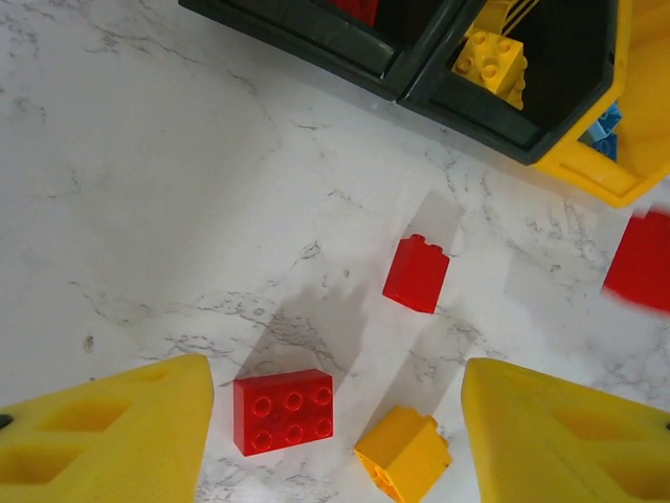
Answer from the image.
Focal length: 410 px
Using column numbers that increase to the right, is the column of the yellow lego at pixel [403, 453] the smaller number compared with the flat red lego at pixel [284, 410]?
no
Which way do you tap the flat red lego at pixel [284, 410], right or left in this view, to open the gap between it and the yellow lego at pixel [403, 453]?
left
